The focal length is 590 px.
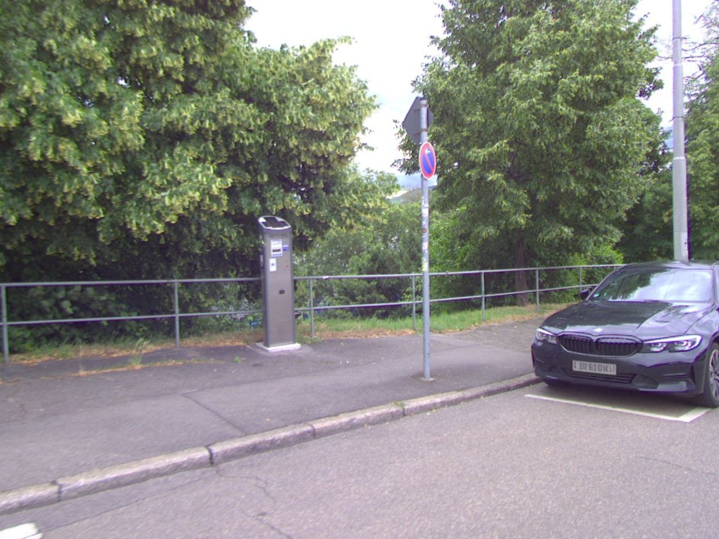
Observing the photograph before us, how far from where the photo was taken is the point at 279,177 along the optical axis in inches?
358

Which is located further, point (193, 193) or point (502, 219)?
point (502, 219)

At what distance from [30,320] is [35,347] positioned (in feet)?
1.71

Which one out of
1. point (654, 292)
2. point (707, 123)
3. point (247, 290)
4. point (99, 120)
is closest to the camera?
point (99, 120)

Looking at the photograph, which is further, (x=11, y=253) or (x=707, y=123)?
(x=707, y=123)

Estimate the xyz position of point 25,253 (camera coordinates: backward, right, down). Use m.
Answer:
(-8.03, -4.79, -0.21)

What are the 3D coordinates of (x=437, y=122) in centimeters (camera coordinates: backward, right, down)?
(-1228, 161, -297)

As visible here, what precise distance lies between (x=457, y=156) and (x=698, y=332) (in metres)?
7.26

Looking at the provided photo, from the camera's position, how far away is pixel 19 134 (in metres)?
6.18

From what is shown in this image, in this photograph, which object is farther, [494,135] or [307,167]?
[494,135]

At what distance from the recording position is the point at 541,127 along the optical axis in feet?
37.6

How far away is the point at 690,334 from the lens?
6034 mm

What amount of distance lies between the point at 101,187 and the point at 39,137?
1093mm

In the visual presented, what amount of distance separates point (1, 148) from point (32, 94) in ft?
2.66

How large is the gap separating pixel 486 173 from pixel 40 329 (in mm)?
8057

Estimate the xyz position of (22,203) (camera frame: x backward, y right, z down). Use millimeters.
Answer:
(-6310, -3819, -715)

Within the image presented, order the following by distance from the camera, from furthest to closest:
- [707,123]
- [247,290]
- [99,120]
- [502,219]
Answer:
[707,123], [502,219], [247,290], [99,120]

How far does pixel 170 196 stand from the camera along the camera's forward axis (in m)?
6.60

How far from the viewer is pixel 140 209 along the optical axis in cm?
685

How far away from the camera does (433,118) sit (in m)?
12.5

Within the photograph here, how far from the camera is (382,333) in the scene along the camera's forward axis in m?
9.28

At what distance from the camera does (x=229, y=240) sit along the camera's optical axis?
25.7 ft

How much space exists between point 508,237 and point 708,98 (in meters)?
14.4
